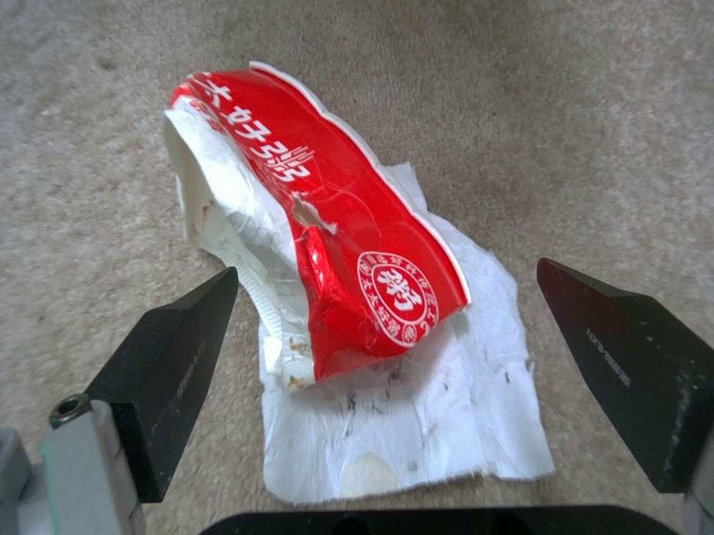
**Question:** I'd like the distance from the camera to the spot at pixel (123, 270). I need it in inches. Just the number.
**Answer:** 6.8

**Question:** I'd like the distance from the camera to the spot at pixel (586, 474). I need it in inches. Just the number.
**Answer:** 6.4

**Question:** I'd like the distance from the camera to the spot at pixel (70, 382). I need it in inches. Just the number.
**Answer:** 6.1

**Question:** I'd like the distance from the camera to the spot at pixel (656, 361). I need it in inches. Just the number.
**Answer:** 3.0

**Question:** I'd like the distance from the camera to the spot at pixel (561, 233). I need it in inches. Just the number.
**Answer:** 7.9

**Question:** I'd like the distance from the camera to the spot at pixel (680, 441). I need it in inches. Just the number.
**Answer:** 2.9

